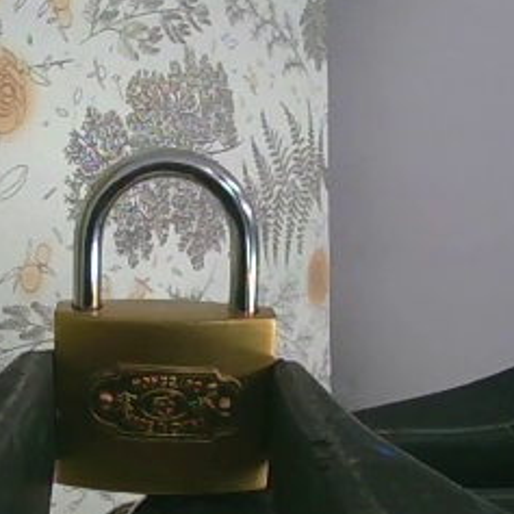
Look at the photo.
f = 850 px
On which side should I place a label so it stays clear of the silver shackle, left or right?
Answer: Right
I want a half-size crop that includes the silver shackle. Which half do I discard, left or right?
Answer: Right
To move the brass padlock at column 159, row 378 away from the middle of the image, do I slide it right or left?
Answer: Left
